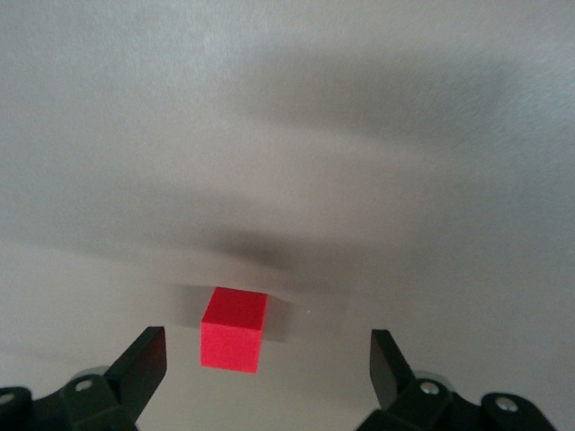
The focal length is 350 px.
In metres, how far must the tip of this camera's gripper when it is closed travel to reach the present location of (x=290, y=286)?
0.057

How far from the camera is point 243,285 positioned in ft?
0.719

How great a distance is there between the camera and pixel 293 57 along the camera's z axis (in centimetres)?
16.4

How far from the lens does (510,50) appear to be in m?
0.156

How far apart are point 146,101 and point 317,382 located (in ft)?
0.696

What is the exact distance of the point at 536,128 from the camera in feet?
0.555

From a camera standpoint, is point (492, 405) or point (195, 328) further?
point (195, 328)

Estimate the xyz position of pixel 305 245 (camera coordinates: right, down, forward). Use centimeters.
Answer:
(0.9, 1.5, 20.5)

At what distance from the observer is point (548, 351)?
0.223m

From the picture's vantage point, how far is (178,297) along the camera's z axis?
0.226 metres

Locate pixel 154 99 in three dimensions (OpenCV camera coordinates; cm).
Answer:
(-6.9, -6.1, 17.6)

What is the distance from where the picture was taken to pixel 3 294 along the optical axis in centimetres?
23.5

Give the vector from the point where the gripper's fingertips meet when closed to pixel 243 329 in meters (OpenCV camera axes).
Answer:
(-0.016, -0.002, 0.027)

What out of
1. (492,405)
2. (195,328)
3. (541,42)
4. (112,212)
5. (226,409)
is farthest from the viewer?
(226,409)

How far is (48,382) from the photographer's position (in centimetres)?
26.8

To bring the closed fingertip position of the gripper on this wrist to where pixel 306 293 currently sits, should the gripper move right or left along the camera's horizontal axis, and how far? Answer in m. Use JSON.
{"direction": "right", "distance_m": 0.021}

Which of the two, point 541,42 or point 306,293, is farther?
point 306,293

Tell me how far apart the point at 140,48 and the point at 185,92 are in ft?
0.093

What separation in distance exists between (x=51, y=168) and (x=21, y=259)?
0.072m

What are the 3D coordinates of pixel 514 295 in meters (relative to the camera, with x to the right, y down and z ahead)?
(0.135, 0.046, 0.208)

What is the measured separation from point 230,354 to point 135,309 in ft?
0.261

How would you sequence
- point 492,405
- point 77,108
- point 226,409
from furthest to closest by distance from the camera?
point 226,409 → point 77,108 → point 492,405

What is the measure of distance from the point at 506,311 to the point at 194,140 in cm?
21.1

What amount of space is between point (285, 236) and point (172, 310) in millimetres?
95

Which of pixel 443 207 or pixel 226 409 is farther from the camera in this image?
pixel 226 409

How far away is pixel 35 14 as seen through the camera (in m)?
0.164

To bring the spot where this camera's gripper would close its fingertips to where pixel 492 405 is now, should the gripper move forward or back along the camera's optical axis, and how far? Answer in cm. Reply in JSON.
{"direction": "back", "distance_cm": 6.9}
